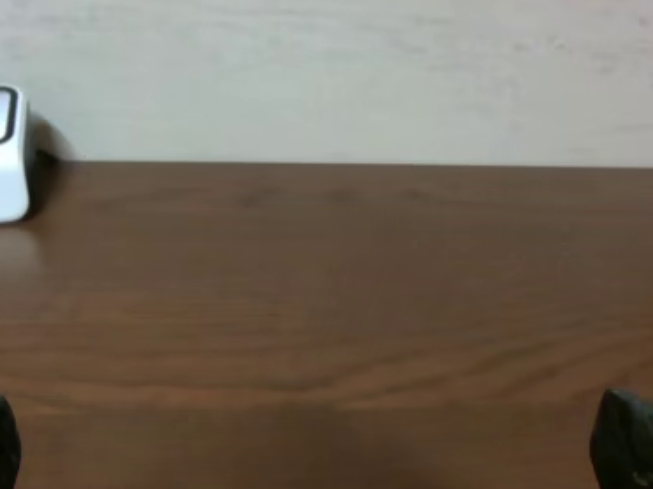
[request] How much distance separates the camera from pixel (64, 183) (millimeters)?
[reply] Maybe 539 millimeters.
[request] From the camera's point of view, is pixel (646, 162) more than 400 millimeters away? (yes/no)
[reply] yes
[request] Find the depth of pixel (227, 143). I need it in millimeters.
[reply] The depth is 596 millimeters.
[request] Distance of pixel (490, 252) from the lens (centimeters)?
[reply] 47.9 centimeters.
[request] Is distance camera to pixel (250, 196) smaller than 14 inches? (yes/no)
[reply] no
